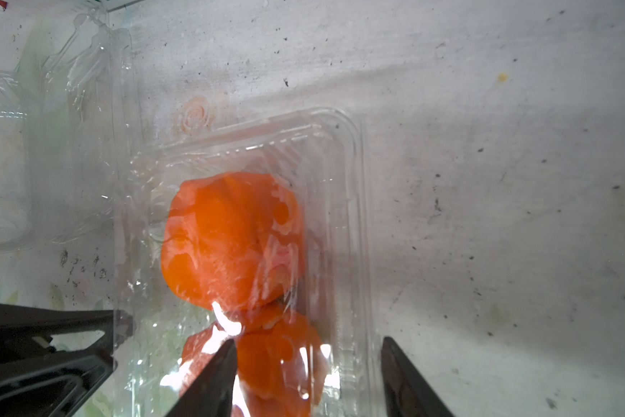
To line up with the container located at [331, 302], the gripper must shift right.
Counting only the direction the gripper points, the container located at [331, 302] is ahead of the jaw tips by 2 inches.
The orange fruit located at [233, 245] sits 2 inches from the gripper's fingertips.
